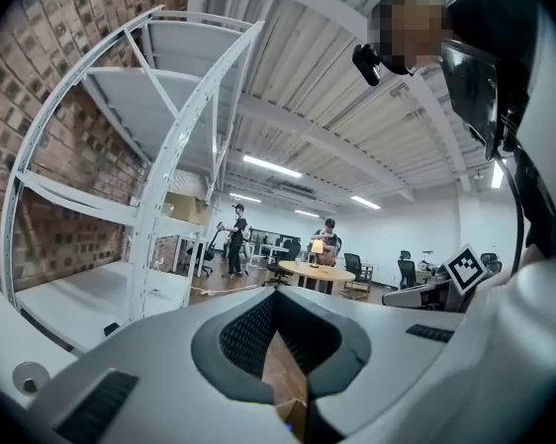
Point [202, 305] nearer to the lens than point [310, 197]?
yes
What's the camera depth reading for point [276, 269], in m?
approx. 3.11m
What is the distance between the camera and point [227, 118], in m?
approx. 0.95m
What depth would a depth sensor at the camera report for point [256, 172], in m?
approx. 4.13m
